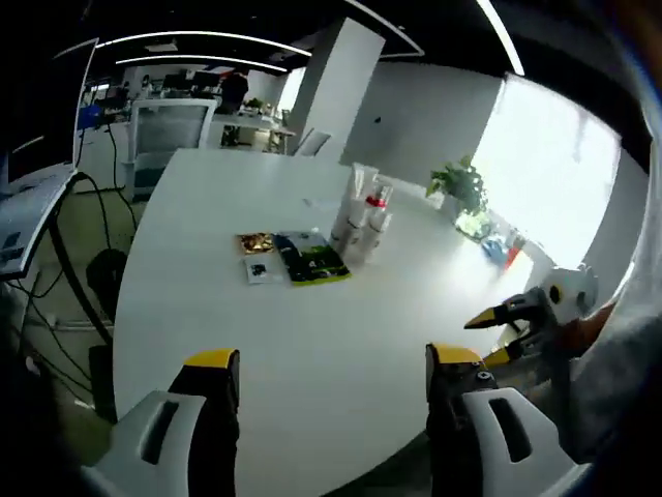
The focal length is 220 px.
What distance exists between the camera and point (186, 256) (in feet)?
1.002

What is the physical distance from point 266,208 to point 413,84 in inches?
132.52

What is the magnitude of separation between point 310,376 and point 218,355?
174 mm

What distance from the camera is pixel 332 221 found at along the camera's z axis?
579 millimetres

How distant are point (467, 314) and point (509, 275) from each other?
0.591 metres

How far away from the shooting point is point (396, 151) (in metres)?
2.915

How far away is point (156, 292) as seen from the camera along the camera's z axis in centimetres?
22.9

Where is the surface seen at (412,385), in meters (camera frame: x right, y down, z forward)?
(0.106, 0.190, 0.248)

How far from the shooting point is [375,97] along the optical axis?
9.944 ft

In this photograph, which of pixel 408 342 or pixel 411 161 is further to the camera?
pixel 411 161

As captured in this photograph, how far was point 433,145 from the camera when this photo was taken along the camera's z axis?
8.080ft

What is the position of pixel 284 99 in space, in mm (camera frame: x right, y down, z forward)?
(-1363, -4007, 4835)

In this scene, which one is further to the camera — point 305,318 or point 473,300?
point 473,300

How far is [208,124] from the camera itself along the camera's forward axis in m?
0.823

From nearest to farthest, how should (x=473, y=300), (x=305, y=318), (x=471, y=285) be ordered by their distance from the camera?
(x=305, y=318), (x=473, y=300), (x=471, y=285)

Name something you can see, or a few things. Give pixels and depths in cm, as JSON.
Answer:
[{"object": "bottles", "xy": [359, 215], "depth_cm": 39.4}, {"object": "sachets", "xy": [293, 259], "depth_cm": 39.1}, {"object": "potted plant", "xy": [461, 188], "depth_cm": 104.0}]

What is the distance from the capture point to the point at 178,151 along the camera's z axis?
27.93 inches

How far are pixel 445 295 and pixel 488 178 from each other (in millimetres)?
2385
